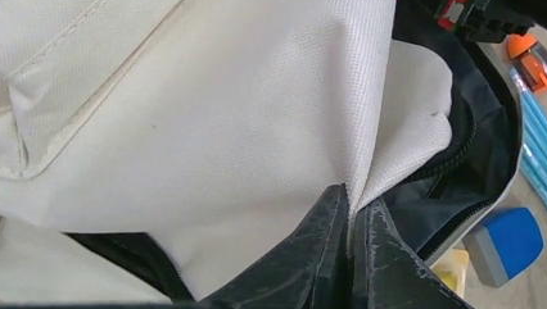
[INFO] the spot at pixel (506, 271) or the spot at pixel (195, 158) in front: The spot at pixel (195, 158)
[INFO] the spot at pixel (13, 136) distance to camera: 24.8 centimetres
[INFO] measured depth of the spot at pixel (76, 203): 23.8 centimetres
[INFO] the spot at pixel (17, 32) depth: 22.9 centimetres
